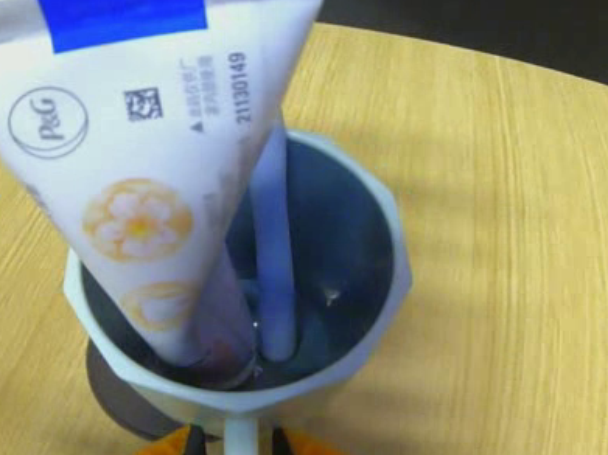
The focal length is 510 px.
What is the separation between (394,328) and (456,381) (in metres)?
0.038

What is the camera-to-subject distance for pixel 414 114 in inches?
11.17

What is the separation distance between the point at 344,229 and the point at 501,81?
22.9 centimetres

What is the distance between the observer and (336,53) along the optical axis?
12.48 inches

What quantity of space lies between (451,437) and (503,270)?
0.299 feet

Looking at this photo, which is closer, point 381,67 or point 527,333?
point 527,333

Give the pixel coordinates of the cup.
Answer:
[238, 378]

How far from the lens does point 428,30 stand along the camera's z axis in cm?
34.3

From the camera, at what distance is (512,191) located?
9.96 inches

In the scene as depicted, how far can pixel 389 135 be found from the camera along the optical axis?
0.896ft

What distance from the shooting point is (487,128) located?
0.917 feet

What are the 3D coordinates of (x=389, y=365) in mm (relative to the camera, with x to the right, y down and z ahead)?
(37, 64, 198)

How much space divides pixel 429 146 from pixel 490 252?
0.252 ft

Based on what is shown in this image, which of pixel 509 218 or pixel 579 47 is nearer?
pixel 509 218

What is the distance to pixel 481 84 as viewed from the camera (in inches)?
11.89

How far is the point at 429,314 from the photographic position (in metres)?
0.212

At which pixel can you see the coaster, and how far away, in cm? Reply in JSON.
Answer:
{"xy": [120, 401], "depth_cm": 17.6}

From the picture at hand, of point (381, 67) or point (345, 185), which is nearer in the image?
point (345, 185)

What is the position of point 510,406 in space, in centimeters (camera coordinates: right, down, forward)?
(8.9, 8.4, 18.6)
